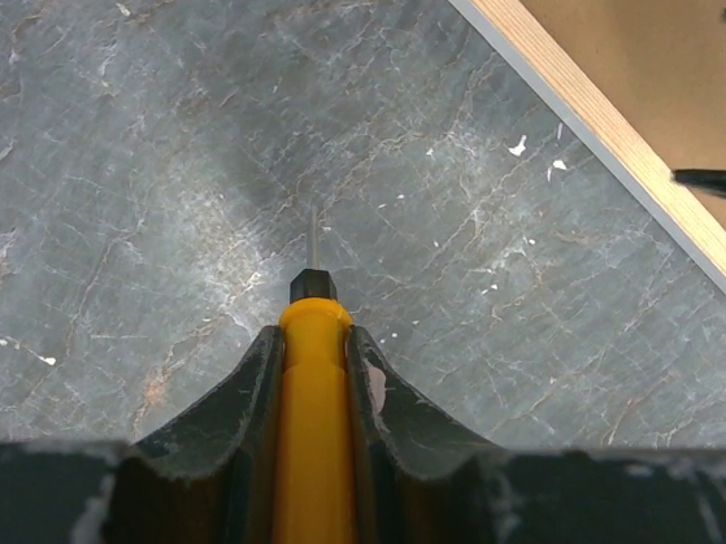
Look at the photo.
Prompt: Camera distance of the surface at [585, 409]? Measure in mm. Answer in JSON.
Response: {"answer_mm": 355}

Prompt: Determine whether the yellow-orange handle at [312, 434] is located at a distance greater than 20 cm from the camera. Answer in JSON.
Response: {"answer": false}

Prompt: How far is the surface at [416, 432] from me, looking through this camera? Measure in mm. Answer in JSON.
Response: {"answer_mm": 80}

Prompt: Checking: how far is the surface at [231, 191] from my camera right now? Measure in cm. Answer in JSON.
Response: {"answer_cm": 27.3}

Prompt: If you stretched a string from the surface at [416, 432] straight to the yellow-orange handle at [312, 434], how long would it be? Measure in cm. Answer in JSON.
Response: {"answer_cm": 3.2}

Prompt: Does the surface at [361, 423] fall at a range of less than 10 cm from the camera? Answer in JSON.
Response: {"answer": true}

